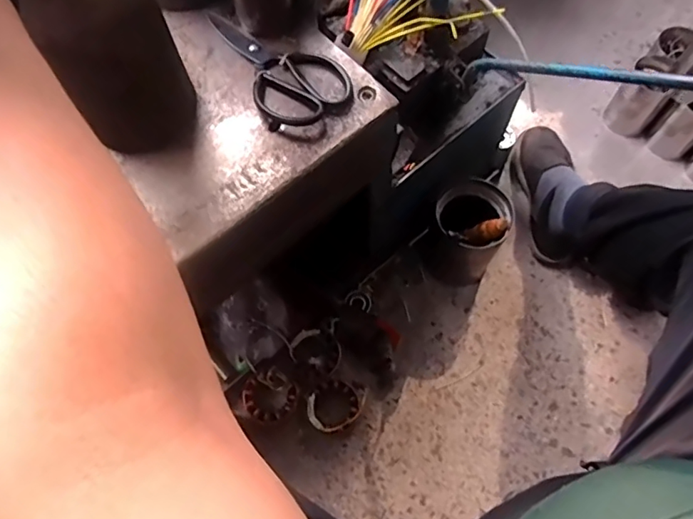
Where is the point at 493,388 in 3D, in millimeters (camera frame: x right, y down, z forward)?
(242, 213, 854)

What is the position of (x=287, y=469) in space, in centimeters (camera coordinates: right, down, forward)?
(-9.1, 32.4, 80.0)

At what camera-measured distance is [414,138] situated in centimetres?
72.7

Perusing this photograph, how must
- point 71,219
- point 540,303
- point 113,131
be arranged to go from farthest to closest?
point 540,303, point 113,131, point 71,219

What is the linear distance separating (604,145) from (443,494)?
2.358 feet

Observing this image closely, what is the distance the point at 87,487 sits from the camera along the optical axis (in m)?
0.148

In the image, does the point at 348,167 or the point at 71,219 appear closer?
the point at 71,219

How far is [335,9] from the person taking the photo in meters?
0.728

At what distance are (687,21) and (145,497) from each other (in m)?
1.465

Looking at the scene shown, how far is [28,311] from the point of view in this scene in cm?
16.1

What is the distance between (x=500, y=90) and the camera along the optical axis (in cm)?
78.1

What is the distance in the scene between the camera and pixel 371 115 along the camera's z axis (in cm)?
53.9

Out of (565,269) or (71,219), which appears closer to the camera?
(71,219)

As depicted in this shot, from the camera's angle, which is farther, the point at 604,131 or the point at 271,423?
the point at 604,131

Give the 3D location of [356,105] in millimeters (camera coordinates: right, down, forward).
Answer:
(10, -162, 545)

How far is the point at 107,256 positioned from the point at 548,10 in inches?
52.28

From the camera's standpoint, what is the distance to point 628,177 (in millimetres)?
1006

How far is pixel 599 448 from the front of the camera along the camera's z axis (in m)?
0.816

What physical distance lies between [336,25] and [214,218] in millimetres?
379

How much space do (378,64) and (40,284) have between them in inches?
23.10

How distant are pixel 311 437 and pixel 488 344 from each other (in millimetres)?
331

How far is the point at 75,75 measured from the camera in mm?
416

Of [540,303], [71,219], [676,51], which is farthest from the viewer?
[676,51]
